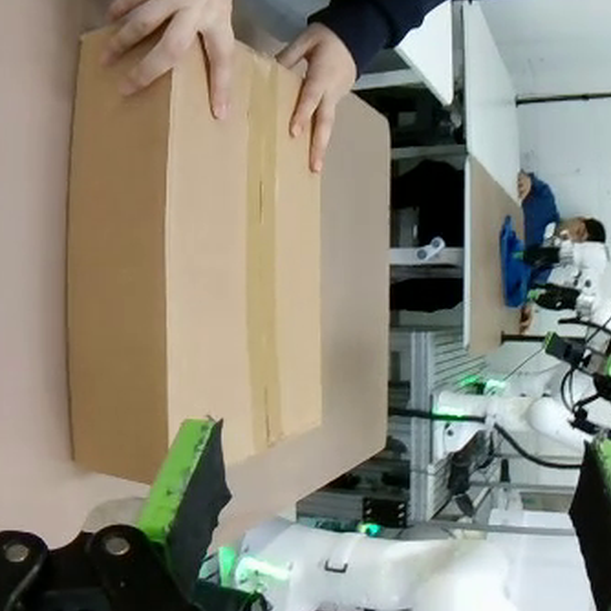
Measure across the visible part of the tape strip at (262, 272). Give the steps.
Real size ≈ 33.7 cm
Edge pixels: (259, 59), (266, 445)
Size in pixels = √((266 − 259)² + (445 − 59)²) = 386 px
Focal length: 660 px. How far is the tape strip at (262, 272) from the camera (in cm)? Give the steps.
Depth = focal length × real size ÷ size in pixels = 660 × 33.7 ÷ 386 = 57.6 cm
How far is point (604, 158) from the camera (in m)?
3.40
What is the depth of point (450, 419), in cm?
185.3
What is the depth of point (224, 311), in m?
0.51
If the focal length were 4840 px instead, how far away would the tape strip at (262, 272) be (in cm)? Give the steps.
Depth = focal length × real size ÷ size in pixels = 4840 × 33.7 ÷ 386 = 422.6 cm
